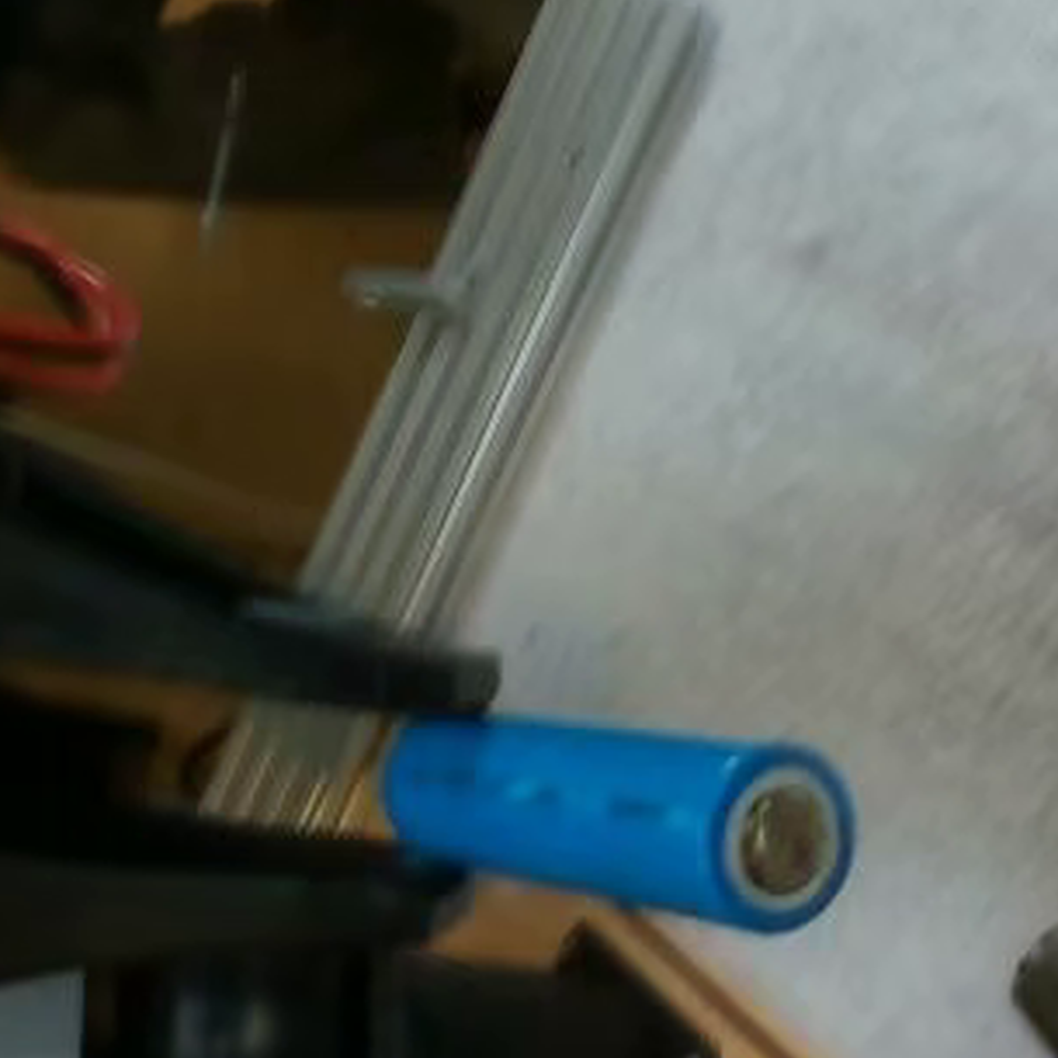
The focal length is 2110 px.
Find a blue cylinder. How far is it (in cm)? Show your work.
Pixel: (702, 827)
Endpoints: (610, 896), (626, 730)
Span in pixels = sqrt((626 - 610)^2 + (896 - 730)^2) = 167 px
Real span: about 1.7 cm
Depth = focal length * real span / span in pixels = 2110 * 1.7 / 167 = 21.5 cm
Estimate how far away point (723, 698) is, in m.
0.626
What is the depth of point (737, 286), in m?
0.661
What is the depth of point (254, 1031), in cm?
53.6
